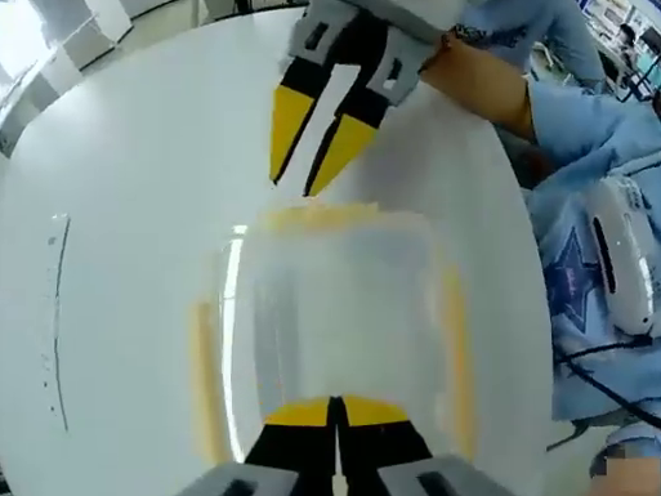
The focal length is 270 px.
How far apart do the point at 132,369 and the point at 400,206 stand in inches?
11.64

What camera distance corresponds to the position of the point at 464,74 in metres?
0.24

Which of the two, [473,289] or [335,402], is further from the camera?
[473,289]

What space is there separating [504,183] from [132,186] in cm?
42.1

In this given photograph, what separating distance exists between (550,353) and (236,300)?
12.06 inches

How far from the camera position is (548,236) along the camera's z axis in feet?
0.90

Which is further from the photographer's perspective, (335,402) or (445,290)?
(445,290)

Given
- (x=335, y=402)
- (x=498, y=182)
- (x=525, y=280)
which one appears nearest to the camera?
(x=335, y=402)

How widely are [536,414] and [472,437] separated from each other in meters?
0.08

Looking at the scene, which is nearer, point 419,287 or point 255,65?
point 419,287

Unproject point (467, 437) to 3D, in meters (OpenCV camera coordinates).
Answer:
(0.119, 0.161, 0.171)

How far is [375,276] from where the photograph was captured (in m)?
0.22

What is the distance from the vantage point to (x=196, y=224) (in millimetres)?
232

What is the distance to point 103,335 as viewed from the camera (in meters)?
0.20

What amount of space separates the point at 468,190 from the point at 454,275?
0.09 meters

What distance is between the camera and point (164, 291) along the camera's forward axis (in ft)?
0.69

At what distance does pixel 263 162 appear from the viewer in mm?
252

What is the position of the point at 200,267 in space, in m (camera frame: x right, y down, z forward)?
(-0.114, 0.015, 0.219)

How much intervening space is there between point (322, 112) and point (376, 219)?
0.14 meters

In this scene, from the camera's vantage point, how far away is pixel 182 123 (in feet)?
0.91

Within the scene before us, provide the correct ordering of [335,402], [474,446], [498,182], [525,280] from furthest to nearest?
[498,182], [525,280], [474,446], [335,402]

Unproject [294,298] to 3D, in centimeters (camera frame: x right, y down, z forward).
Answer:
(-2.9, 3.9, 21.1)

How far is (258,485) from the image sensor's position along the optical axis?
0.141 feet
